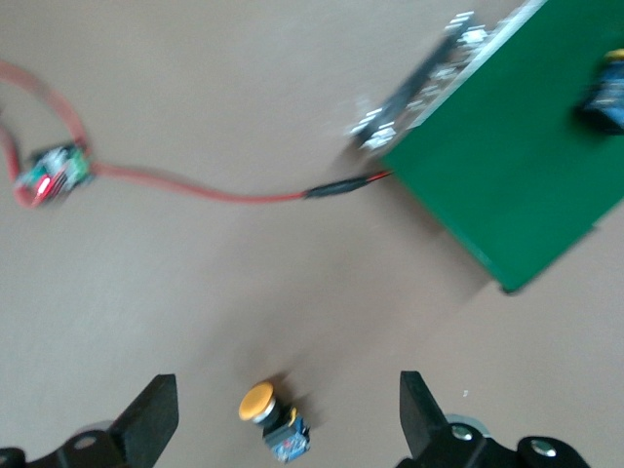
Operator: Which one's nearer, the point at <415, 135> or the point at <493, 334>?
(A) the point at <493, 334>
(B) the point at <415, 135>
Robot: B
Operator: Check which of the point at <331, 63> and the point at <235, 393> is farther from the camera.
(A) the point at <331, 63>
(B) the point at <235, 393>
Robot: B
Operator: how far is it the point at <321, 305> to the point at <291, 223>
(A) 12 centimetres
(B) 9 centimetres
Robot: B
Operator: How far into the scene is the point at <291, 223>, counting from the camera?
(A) 35 centimetres
(B) 22 centimetres
(C) 14 centimetres
(D) 9 centimetres
Robot: A
